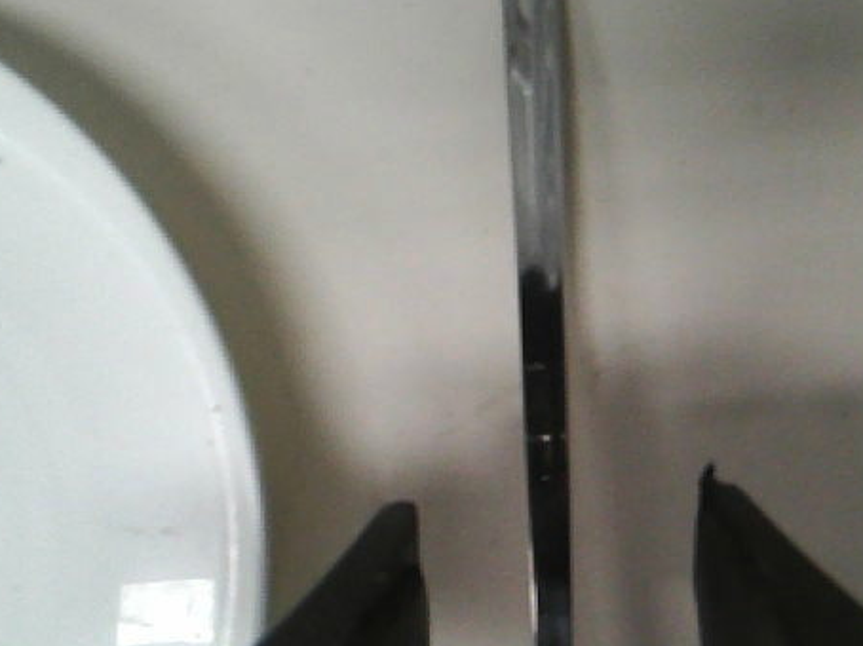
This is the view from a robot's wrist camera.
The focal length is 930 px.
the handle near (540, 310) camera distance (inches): 5.8
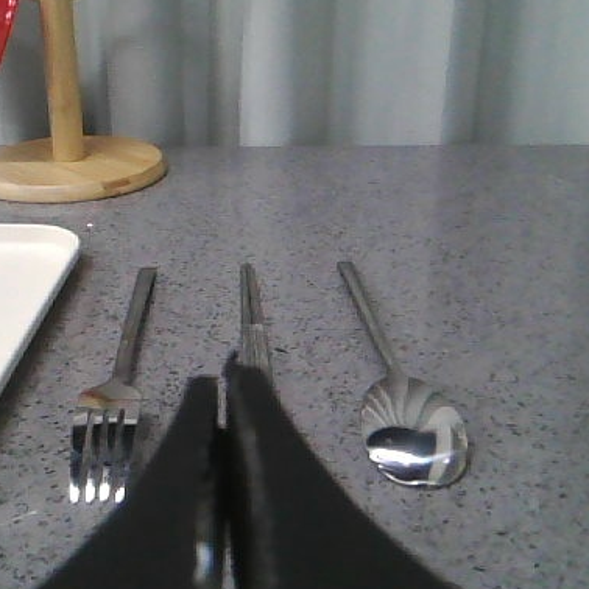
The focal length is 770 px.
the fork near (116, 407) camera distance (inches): 10.8
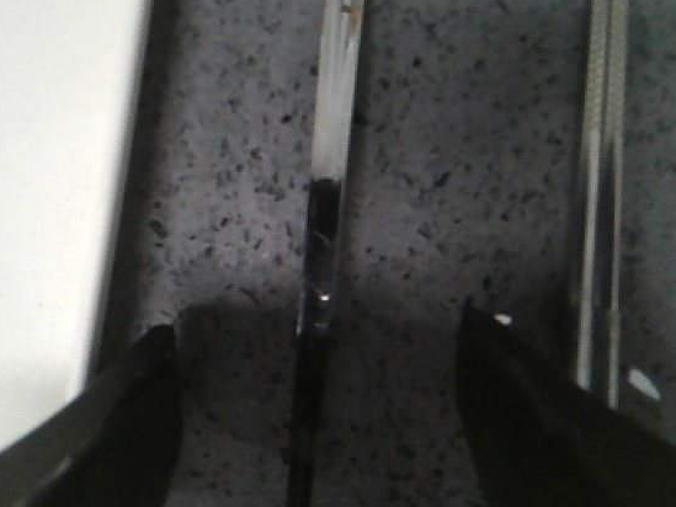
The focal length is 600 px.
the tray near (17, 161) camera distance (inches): 5.1
